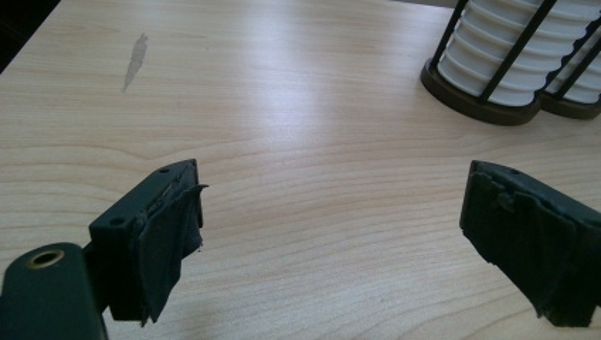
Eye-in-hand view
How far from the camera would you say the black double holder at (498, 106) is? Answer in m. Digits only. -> 0.254
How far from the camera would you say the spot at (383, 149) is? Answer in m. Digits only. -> 0.208
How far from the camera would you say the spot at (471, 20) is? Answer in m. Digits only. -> 0.244
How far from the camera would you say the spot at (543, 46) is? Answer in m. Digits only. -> 0.220
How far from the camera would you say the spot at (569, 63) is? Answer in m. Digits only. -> 0.275
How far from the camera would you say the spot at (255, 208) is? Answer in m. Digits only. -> 0.154
